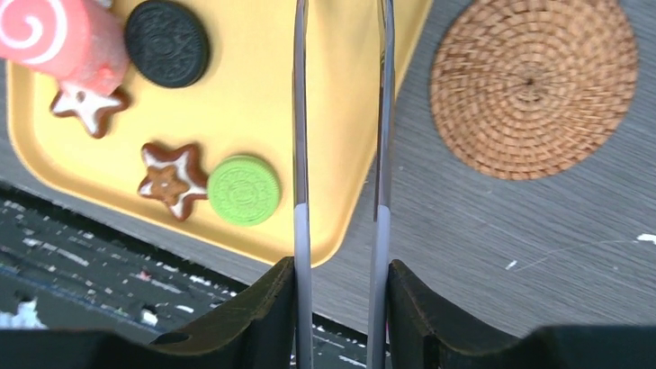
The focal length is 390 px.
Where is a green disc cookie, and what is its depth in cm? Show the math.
Pixel: (242, 184)
Opposite edges: (219, 165), (270, 216)
Size in the image = √((270 - 219)² + (216 - 165)²) = 72 px
Actual size ≈ 4.4 cm
Depth = focal length × actual size / size in the image = 390 × 4.4 / 72 = 23.8 cm
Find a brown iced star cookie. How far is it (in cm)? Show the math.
Pixel: (174, 184)
Opposite edges: (143, 180), (206, 183)
Size in the image = √((206 - 143)² + (183 - 180)²) = 63 px
Actual size ≈ 4.2 cm
Depth = focal length × actual size / size in the image = 390 × 4.2 / 63 = 26.0 cm
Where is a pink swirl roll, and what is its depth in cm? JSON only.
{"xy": [57, 36], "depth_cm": 18.8}
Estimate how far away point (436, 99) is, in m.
0.219
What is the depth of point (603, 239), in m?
0.244
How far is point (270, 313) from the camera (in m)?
0.093
